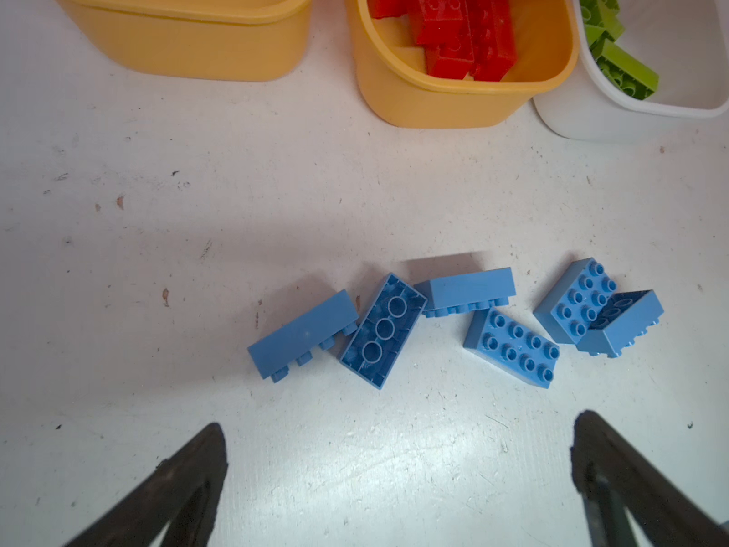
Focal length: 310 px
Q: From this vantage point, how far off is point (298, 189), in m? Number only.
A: 0.223
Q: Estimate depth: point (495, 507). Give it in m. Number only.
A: 0.219
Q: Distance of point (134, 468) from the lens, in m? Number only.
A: 0.181
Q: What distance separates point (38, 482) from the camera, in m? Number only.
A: 0.171
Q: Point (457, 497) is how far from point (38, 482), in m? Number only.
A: 0.247
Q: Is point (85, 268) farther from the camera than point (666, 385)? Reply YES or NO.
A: NO.
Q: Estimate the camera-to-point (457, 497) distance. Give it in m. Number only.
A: 0.215
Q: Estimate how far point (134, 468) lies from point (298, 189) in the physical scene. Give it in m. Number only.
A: 0.186
